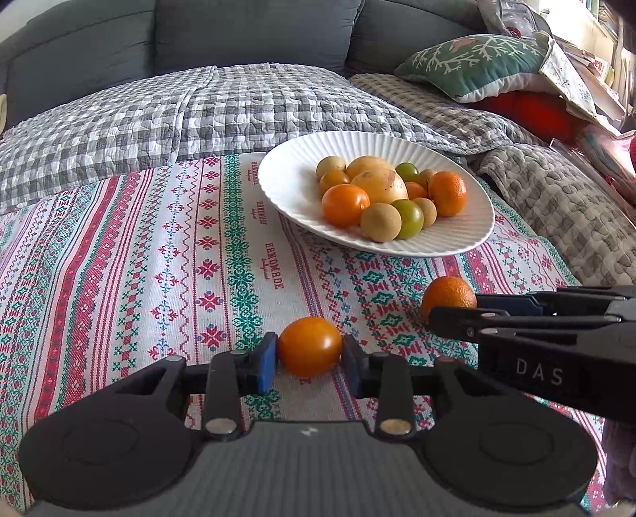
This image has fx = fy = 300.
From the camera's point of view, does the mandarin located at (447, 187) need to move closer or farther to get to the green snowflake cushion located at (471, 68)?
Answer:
Farther.
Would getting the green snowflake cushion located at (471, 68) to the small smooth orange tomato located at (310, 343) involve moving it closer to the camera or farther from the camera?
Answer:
Closer.
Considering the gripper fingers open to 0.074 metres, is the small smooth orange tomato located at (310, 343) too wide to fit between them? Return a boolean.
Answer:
False
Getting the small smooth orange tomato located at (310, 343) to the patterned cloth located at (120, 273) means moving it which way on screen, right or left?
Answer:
Left.
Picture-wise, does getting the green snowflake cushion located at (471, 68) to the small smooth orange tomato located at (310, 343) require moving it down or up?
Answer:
Down.
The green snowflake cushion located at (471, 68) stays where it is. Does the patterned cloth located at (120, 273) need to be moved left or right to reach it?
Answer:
Right.
